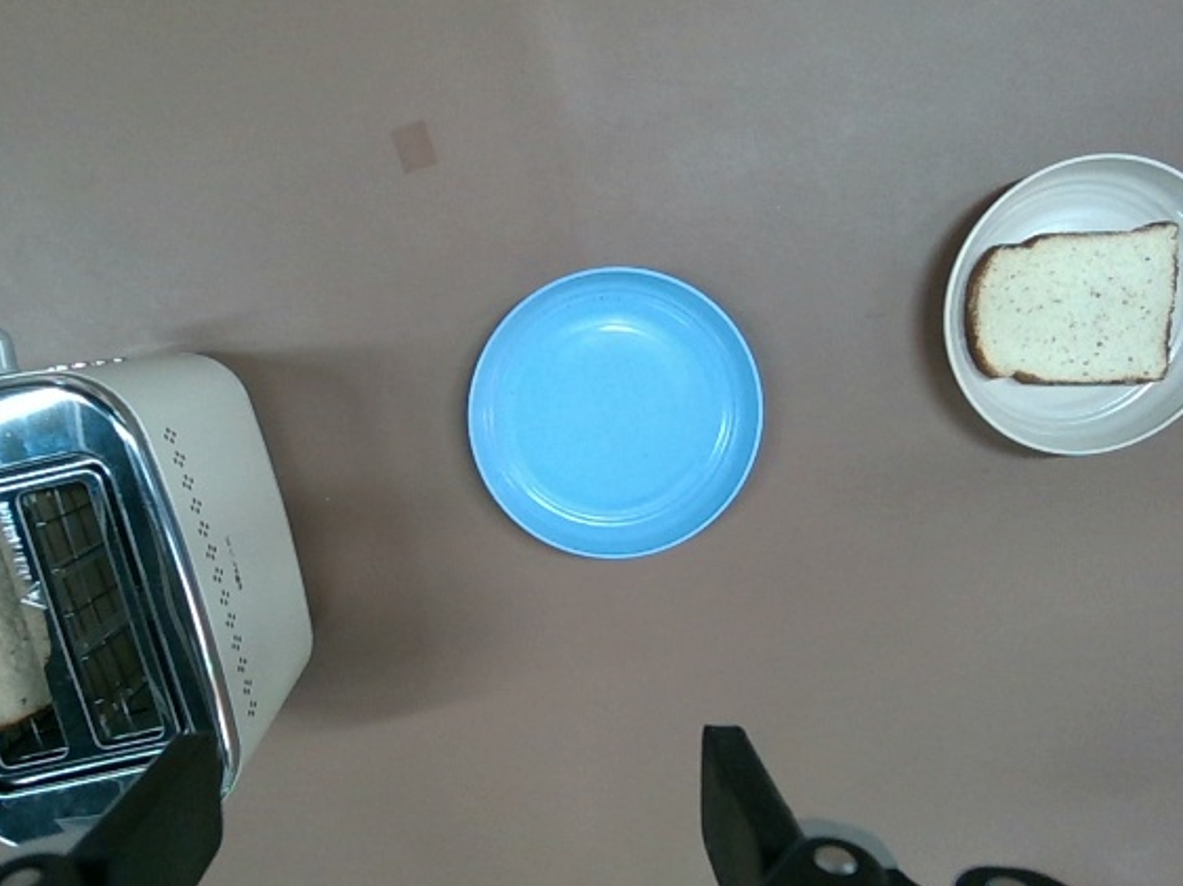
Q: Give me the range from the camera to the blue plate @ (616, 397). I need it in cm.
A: around 56.4 cm
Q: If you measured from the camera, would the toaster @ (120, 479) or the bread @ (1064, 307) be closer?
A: the toaster
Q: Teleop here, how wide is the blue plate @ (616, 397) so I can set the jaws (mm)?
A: around 199 mm
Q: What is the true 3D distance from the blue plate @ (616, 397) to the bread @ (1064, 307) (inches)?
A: around 12.0 in
